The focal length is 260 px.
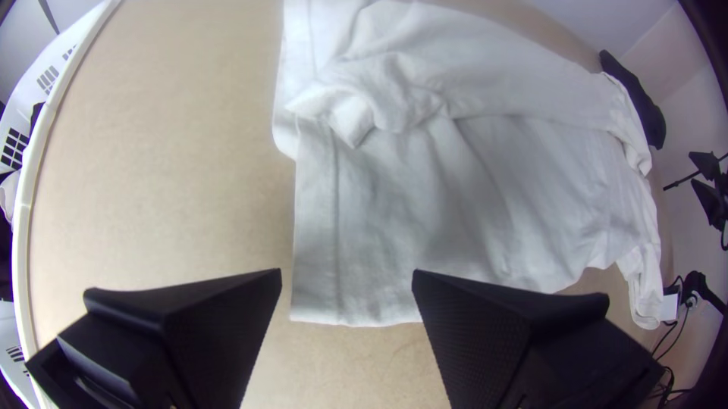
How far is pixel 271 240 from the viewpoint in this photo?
0.436 ft

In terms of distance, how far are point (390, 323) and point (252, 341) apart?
7.2 cm

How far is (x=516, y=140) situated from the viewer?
0.17 meters

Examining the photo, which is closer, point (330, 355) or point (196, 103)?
point (330, 355)

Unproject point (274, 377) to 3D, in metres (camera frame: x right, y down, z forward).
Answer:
(-0.037, 0.088, 0.113)

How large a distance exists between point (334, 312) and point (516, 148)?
17.8 cm

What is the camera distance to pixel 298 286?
122 millimetres

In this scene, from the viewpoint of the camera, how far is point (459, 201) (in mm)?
143

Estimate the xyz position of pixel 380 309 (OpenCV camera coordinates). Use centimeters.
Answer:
(1.7, 5.0, 12.4)

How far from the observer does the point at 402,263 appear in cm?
12.8

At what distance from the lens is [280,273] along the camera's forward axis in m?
0.10

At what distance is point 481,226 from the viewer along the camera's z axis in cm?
14.3

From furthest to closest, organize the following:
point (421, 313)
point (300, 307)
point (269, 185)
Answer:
point (269, 185)
point (300, 307)
point (421, 313)

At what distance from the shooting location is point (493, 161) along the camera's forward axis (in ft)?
0.53

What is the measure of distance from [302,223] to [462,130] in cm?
12.3

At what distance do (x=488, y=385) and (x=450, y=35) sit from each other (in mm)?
226

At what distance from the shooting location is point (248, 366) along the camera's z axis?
0.07 m

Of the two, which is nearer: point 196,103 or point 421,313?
point 421,313

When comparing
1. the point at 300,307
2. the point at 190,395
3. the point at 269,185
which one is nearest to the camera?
the point at 190,395

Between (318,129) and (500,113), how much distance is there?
146 millimetres

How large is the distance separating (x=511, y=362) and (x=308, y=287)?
0.10 m

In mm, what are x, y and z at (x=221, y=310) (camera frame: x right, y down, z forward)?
(-33, 27, 61)

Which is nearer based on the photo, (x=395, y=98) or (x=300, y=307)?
(x=300, y=307)
